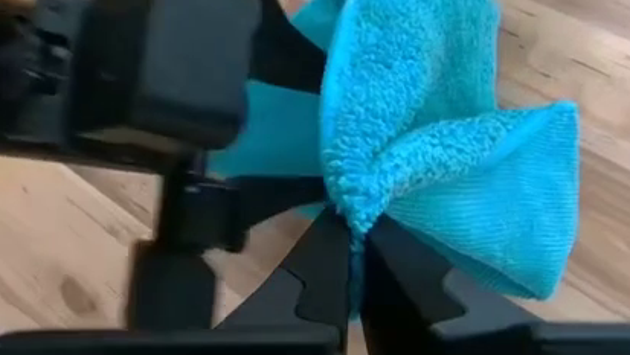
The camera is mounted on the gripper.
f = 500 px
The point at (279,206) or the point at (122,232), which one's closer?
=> The point at (279,206)
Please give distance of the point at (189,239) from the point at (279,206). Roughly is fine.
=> 4 cm
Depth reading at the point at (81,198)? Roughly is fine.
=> 33 cm
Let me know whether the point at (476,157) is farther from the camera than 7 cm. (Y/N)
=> Y
